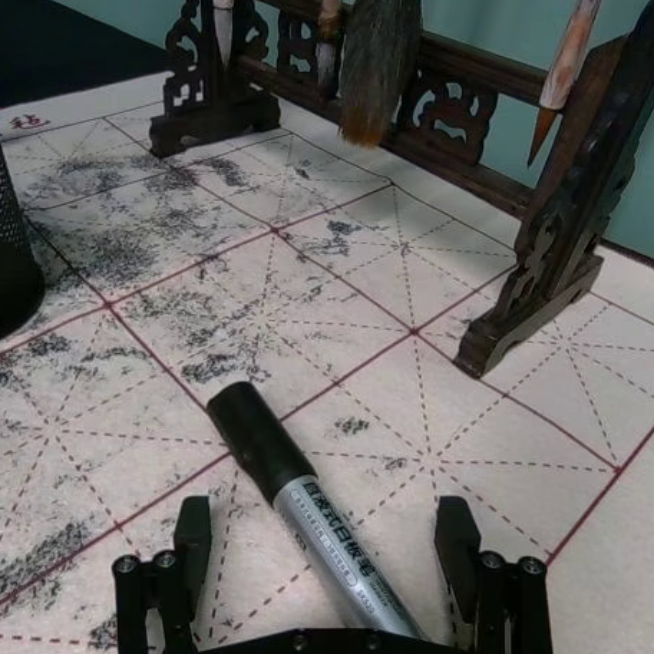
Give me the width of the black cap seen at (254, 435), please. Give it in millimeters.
20 millimeters
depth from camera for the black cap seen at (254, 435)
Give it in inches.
7.6 inches
